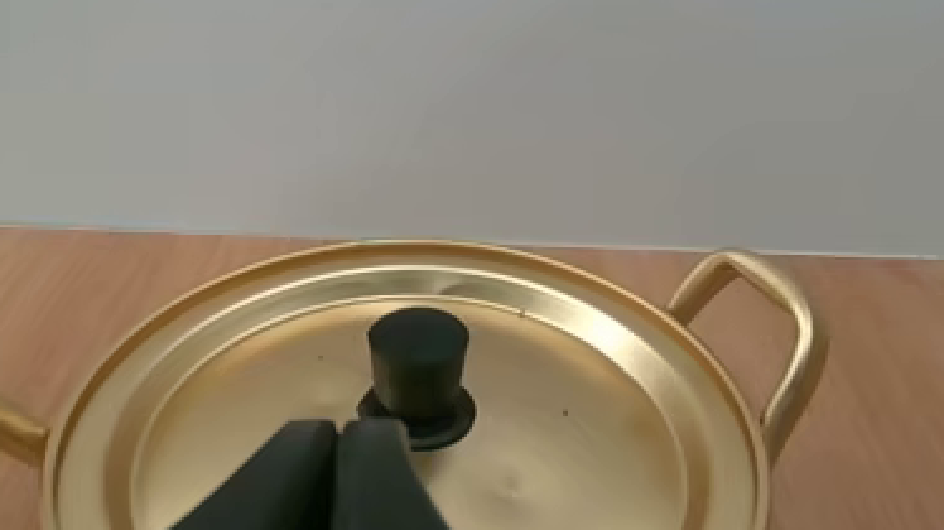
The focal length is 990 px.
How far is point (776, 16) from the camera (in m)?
0.39
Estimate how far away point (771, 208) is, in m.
0.44
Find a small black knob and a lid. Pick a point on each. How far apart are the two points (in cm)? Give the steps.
Small black knob: at (417, 341), depth ≈ 22.0 cm
Lid: at (601, 478), depth ≈ 22.2 cm
Offset in the image plane ≈ 5.2 cm
Depth offset = 22.2 − 22.0 = 0.2 cm
Straight-line distance = √(offset in the image plane² + depth offset²) = √(5.2² + 0.2²) = 5.2 cm
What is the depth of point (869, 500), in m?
0.31
